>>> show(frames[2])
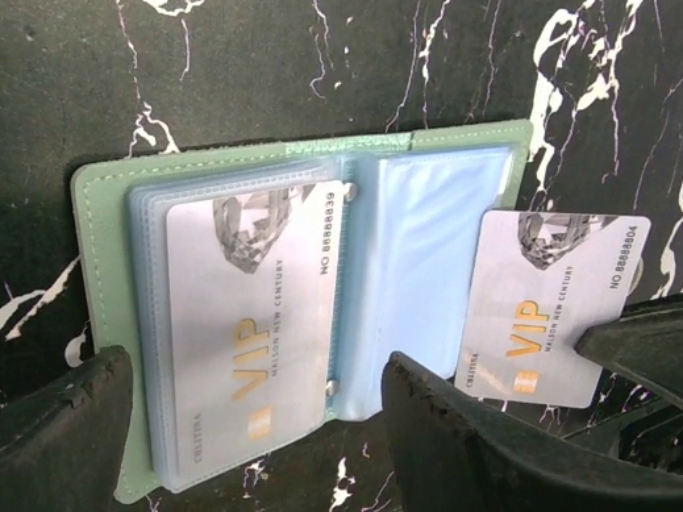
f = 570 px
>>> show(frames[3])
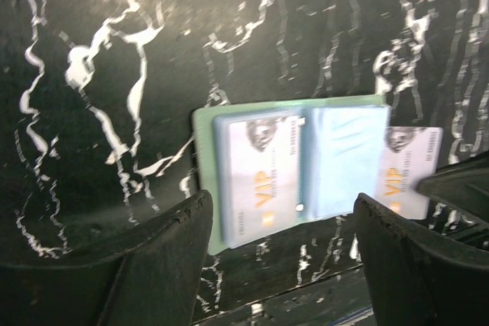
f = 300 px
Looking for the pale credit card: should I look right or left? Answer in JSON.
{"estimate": "right"}

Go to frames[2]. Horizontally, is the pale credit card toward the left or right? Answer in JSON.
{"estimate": "right"}

